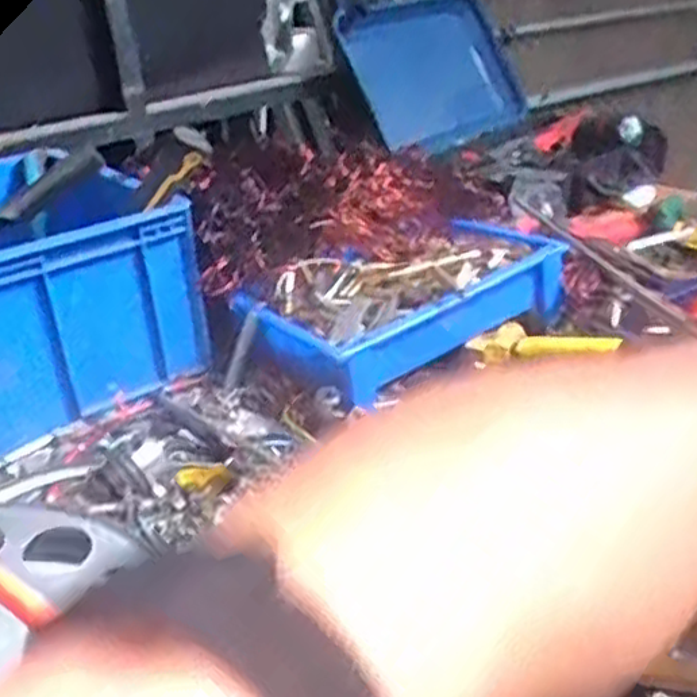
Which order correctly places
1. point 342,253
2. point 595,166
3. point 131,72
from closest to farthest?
point 342,253 → point 131,72 → point 595,166

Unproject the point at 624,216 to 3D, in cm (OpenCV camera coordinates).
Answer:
(42.0, -20.0, 133.6)

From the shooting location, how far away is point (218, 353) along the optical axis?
880 mm

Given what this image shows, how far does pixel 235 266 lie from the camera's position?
864 mm

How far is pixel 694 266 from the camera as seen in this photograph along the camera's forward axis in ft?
3.464

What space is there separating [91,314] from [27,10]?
0.546 metres

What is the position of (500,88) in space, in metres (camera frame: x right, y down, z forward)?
(0.273, -0.466, 1.584)

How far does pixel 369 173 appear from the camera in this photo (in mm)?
934

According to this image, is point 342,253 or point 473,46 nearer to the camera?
point 342,253

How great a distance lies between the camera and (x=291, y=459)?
2.550 feet

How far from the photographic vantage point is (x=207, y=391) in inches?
33.01

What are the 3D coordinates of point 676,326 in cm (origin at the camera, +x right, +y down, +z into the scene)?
(33.0, -2.2, 88.1)

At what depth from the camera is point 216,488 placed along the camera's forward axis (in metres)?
0.713

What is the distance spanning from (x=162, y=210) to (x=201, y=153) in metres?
0.063

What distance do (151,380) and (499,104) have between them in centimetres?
101.3

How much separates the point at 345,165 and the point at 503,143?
607mm

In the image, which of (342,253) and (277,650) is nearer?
(277,650)

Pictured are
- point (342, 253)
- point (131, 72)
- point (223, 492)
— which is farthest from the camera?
point (131, 72)

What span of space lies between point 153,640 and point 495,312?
0.887 meters

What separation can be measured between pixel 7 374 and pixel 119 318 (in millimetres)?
111

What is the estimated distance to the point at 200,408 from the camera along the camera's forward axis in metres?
0.819

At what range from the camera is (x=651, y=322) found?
0.906 m

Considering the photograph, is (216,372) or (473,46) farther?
(473,46)
